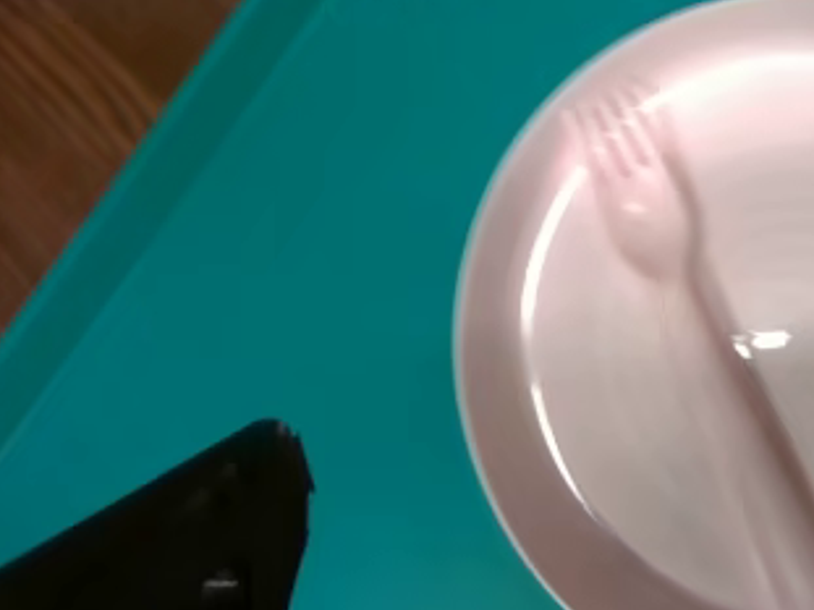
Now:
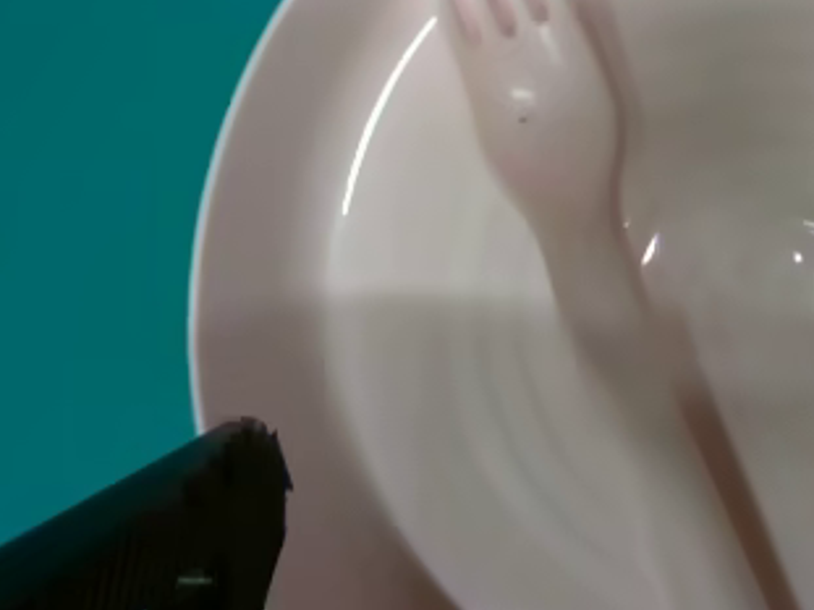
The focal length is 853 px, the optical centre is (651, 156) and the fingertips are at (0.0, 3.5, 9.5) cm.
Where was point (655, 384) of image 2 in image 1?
[729, 387]
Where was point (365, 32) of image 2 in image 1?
[544, 182]
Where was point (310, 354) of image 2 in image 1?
[518, 379]
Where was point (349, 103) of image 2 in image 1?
[537, 223]
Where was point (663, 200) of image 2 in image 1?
[723, 264]
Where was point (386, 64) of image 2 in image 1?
[555, 198]
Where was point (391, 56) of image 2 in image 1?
[558, 193]
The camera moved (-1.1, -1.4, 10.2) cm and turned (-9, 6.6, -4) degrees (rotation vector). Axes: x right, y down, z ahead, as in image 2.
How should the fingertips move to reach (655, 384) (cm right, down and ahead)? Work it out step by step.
In image 1: (729, 387)
Lens distortion: small
Without the rotation = (729, 387) rotated by (9, -6.6, 4) degrees = (618, 249)
Parallax in y = 249 - 384 = -135 px
Pixels from centre = 249 - 156 = 93 px
Depth = (focal length × move down - pixels from centre × move ahead) / parallax = (853 × (-1.4) - 93 × 10.2) / (-135) = (-1194.2 - 948.6) / (-135) = -2142.8 / (-135) = 15.9 cm
Right of the camera = (x - centre x) × depth / focal length = (655 - 651) × 15.9 / 853 = 0.1 cm
Down from the camera = (y - centre y) × depth / focal length = (384 - 156) × 15.9 / 853 = 4.2 cm
Offset = (right, down, depth) - fingertips = (0.1, 4.2, 15.9) - (0.0, 3.5, 9.5) = (0.1, 0.7, 6.4) cm
If I closed now, would that point be between the fingertips? no
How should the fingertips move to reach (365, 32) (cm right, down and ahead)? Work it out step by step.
In image 1: (544, 182)
Lens distortion: small
Without the rotation = (544, 182) rotated by (9, -6.6, 4) degrees = (444, 35)
Parallax in x = 444 - 365 = 79 px
Pixels from centre = 444 - 651 = -207 px
Depth = (focal length × move right - pixels from centre × move ahead) / parallax = (853 × (-1.1) - (-207) × 10.2) / 79 = (-938.3 - (-2111.4)) / 79 = 1173.1 / 79 = 14.8 cm
Right of the camera = (x - centre x) × depth / focal length = (365 - 651) × 14.8 / 853 = -5.0 cm
Down from the camera = (y - centre y) × depth / focal length = (32 - 156) × 14.8 / 853 = -2.2 cm
Offset = (right, down, depth) - fingertips = (-5.0, -2.2, 14.8) - (0.0, 3.5, 9.5) = (-5.0, -5.7, 5.3) cm
If I closed now, would that point be between the fingertips? no
